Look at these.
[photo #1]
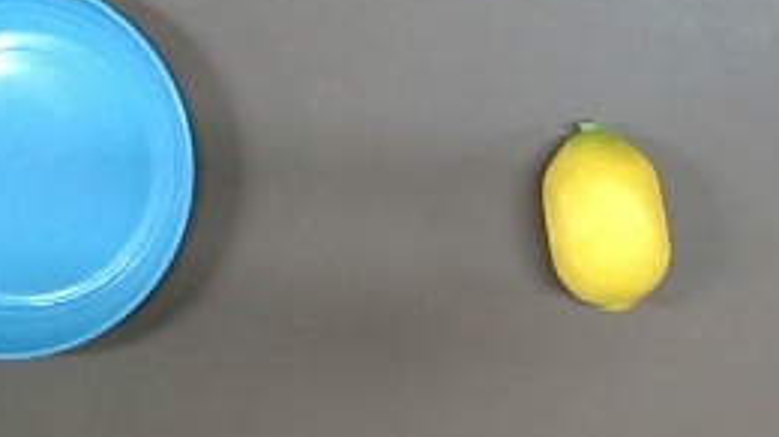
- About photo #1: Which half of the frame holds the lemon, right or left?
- right
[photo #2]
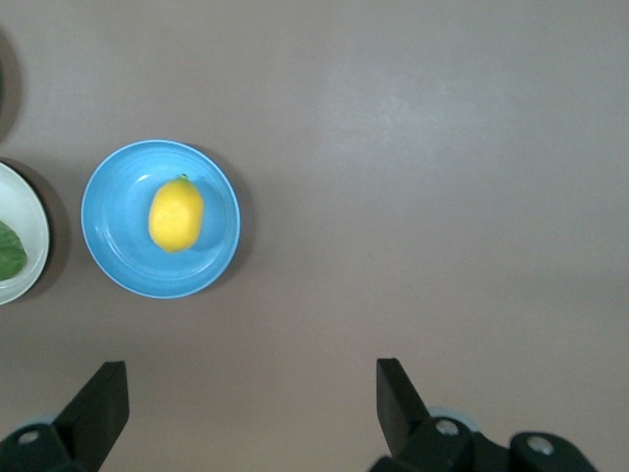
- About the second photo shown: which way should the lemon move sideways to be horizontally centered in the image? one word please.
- right
